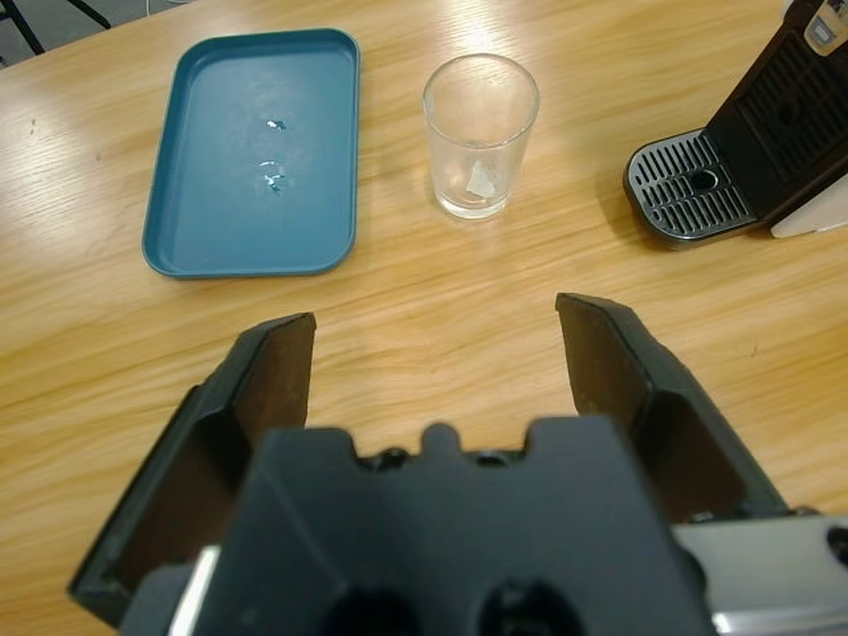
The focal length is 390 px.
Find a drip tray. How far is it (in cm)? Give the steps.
Position in the image: (684, 195)
Edges: (653, 142), (710, 239)
Size in pixels = sqrt((710 - 653)^2 + (239 - 142)^2) = 113 px
Real size ≈ 8.5 cm
Depth = focal length * real size / size in pixels = 390 * 8.5 / 113 = 29.3 cm
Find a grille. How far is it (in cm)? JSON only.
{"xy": [793, 106], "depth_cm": 22.4}
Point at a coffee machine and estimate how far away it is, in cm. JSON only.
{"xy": [766, 164], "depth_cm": 25.5}
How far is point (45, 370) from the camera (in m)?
0.300
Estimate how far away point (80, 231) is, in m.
0.328
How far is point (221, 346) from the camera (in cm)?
29.8
